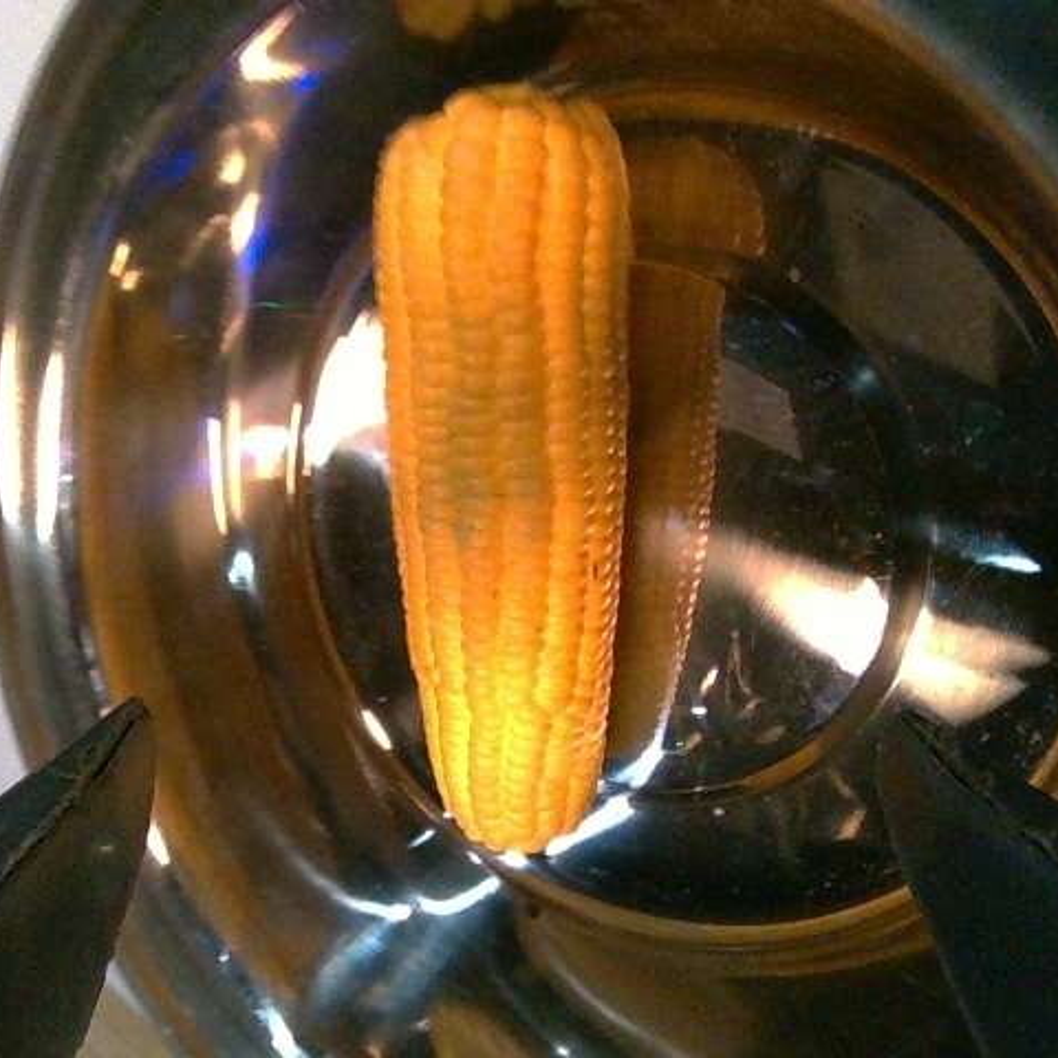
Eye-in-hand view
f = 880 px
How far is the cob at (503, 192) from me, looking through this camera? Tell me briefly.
I'd estimate 5.4 inches.

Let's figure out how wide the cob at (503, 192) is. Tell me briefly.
I'd estimate 1.7 inches.

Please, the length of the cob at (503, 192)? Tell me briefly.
Approximately 5.6 inches.

